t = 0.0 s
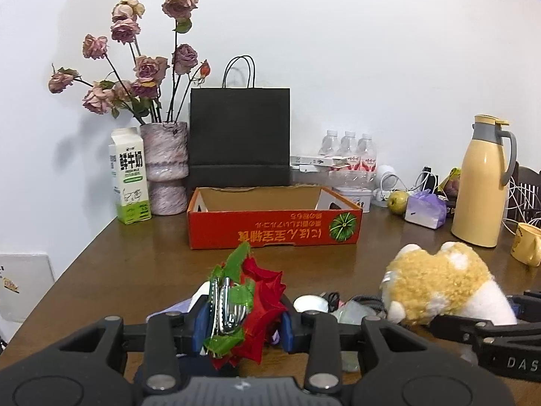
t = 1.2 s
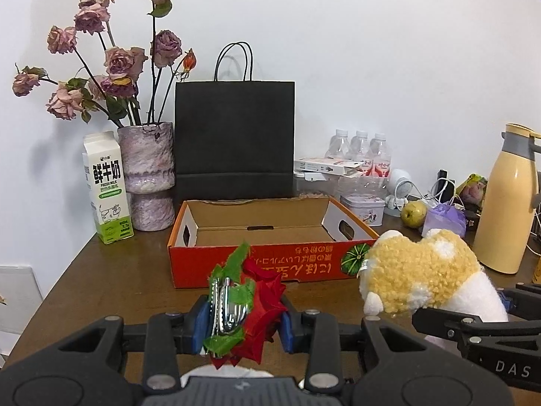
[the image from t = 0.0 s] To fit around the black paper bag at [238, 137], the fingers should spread 10.0 inches.
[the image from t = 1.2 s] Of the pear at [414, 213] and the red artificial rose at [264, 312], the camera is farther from the pear.
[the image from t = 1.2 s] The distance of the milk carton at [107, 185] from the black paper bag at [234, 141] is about 11.0 inches.
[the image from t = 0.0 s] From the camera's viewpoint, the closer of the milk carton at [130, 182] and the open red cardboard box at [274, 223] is the open red cardboard box.
